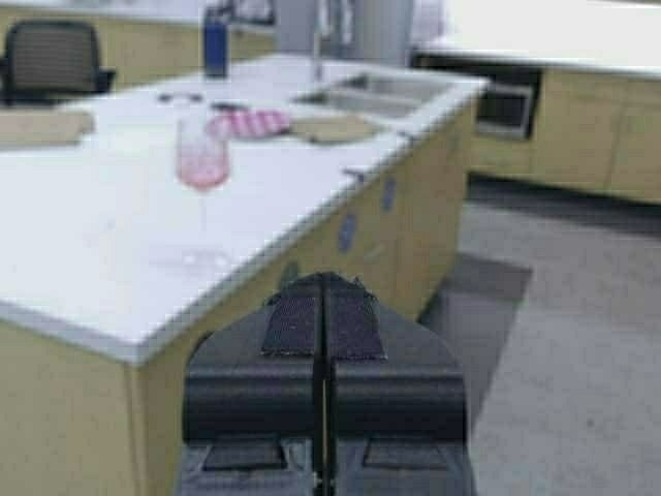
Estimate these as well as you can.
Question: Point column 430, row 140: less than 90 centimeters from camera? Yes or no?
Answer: no

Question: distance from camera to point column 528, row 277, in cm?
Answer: Its depth is about 300.2 centimeters.

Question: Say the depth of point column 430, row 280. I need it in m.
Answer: 2.552 meters from the camera.

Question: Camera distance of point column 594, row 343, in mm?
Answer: It's roughly 2527 millimeters from the lens.

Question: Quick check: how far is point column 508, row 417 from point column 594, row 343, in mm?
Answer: They're about 617 millimeters apart.

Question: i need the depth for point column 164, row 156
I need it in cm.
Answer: Looks like 151.5 centimeters.

